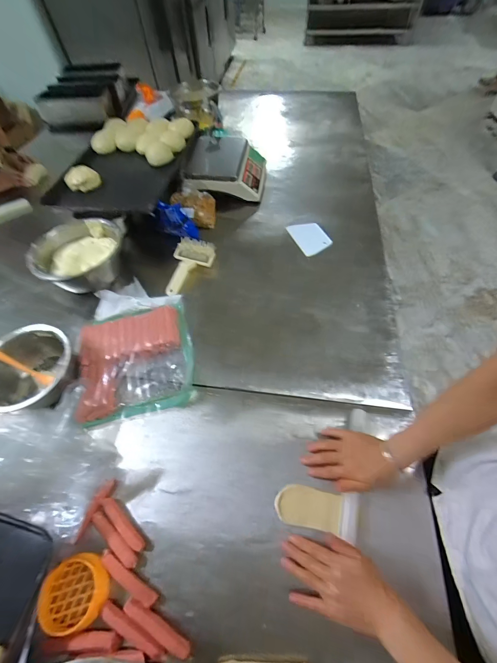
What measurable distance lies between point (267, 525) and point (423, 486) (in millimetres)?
301

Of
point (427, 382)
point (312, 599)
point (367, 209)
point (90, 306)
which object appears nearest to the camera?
point (312, 599)

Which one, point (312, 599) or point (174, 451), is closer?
point (312, 599)

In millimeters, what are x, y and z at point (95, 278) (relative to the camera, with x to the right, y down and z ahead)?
(-418, -143, 781)

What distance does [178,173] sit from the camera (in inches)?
41.91

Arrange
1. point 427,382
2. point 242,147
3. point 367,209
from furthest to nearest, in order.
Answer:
point 427,382, point 242,147, point 367,209

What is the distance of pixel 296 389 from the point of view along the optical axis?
2.099 ft

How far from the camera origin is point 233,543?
0.493 meters

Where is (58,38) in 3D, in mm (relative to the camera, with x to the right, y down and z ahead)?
(-1169, -1801, 1757)

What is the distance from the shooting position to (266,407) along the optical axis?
62.4 centimetres

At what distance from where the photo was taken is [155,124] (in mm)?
1064

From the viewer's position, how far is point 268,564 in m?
0.476

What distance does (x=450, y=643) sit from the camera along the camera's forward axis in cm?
38.1

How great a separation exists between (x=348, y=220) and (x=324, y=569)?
0.910 meters

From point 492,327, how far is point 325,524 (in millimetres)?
1598

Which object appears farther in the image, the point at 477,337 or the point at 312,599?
the point at 477,337

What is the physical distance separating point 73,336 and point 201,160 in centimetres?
77.4

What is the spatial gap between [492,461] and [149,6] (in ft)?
8.476

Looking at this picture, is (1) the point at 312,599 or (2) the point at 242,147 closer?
(1) the point at 312,599

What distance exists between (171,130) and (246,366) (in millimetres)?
933

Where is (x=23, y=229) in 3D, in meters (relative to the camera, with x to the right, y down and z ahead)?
(-0.872, -0.394, 1.108)

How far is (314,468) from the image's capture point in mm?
540

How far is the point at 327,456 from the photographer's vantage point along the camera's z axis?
0.537m
